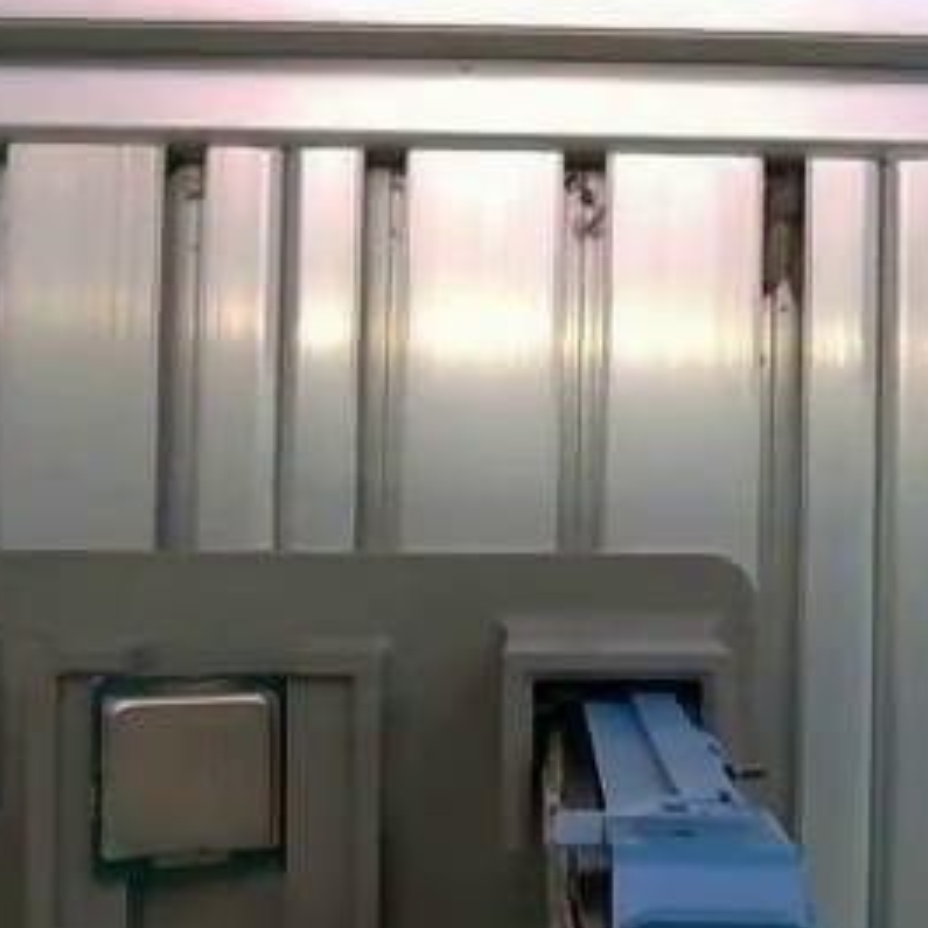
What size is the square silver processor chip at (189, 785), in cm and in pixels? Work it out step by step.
Actual span ≈ 3.3 cm
Opposite edges: (189, 684), (189, 863)
Apparent span = 863 - 684 = 179 px
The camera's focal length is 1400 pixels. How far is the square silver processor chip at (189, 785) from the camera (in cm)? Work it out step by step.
Depth = focal length · actual span / apparent span = 1400 · 3.3 / 179 = 25.8 cm
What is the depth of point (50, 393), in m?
0.276
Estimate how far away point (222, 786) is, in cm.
25.7
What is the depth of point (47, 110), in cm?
27.7
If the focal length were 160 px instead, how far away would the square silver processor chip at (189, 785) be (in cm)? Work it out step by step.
Depth = focal length · actual span / apparent span = 160 · 3.3 / 179 = 2.9 cm
